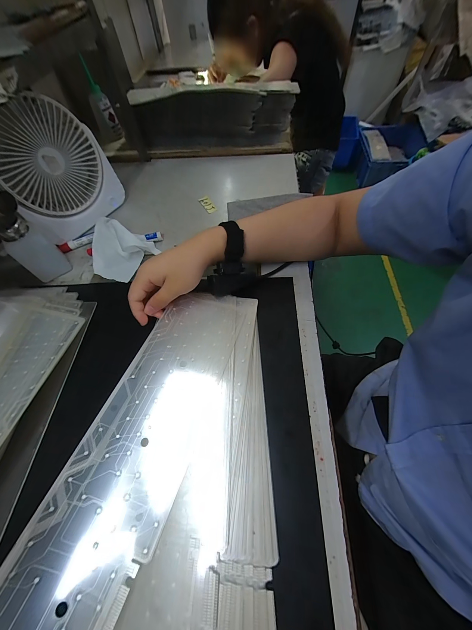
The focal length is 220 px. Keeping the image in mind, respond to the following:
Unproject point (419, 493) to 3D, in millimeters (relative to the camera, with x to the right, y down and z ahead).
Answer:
(223, 216, 273)

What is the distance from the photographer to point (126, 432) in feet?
0.81

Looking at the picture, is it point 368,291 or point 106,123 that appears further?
point 368,291

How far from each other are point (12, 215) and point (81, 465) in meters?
0.37

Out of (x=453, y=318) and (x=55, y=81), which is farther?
(x=55, y=81)

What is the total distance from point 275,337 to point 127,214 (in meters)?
0.43

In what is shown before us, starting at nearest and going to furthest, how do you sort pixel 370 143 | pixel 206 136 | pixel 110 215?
pixel 110 215 < pixel 206 136 < pixel 370 143

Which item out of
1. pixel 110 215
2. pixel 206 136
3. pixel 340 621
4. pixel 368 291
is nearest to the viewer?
pixel 340 621

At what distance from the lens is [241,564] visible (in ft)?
0.66

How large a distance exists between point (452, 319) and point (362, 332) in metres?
1.22

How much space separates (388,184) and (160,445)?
1.327 ft

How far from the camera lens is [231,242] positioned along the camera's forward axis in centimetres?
31.1

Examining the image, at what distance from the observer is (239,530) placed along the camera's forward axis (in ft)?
0.69

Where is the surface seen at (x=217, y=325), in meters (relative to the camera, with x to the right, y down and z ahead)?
(-0.026, 0.014, 0.316)

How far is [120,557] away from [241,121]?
31.26 inches

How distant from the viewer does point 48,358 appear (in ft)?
0.92

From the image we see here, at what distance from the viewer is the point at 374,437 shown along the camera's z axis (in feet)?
1.22

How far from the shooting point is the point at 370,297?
1.28 metres

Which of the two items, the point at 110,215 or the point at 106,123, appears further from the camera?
the point at 106,123

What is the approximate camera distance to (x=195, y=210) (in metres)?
0.48

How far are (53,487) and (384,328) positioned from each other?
59.20 inches

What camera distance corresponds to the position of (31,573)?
0.19 meters

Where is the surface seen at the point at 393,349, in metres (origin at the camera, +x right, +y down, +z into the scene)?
(0.340, 0.075, 0.484)
